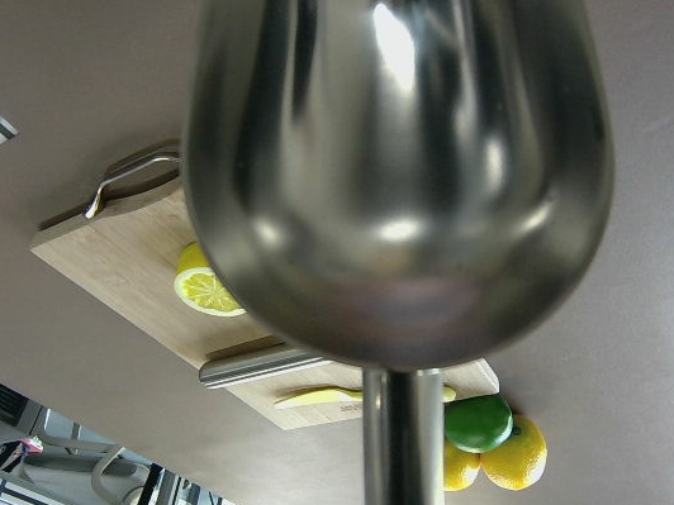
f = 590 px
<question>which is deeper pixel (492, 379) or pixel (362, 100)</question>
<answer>pixel (492, 379)</answer>
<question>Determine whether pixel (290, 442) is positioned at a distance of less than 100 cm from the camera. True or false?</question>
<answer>true</answer>
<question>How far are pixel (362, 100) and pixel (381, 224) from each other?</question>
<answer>approx. 1.5 cm</answer>
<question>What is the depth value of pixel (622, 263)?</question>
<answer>approx. 40.5 cm</answer>
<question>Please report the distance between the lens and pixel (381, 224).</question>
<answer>approx. 7.2 cm</answer>
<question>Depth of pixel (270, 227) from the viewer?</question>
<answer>approx. 7.8 cm</answer>
